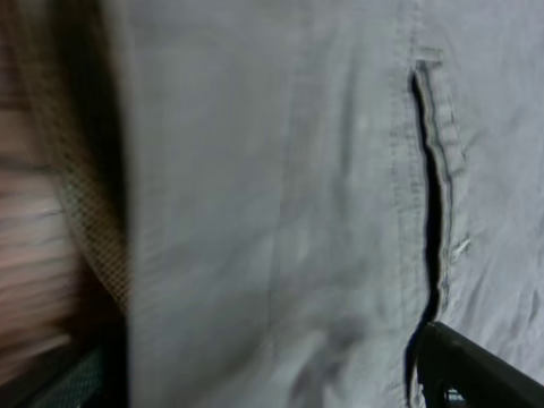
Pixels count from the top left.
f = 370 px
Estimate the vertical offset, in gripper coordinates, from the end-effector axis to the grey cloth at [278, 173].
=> Up by 3.9 cm
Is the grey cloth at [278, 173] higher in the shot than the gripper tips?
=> Yes
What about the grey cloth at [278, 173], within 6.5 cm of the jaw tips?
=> Yes
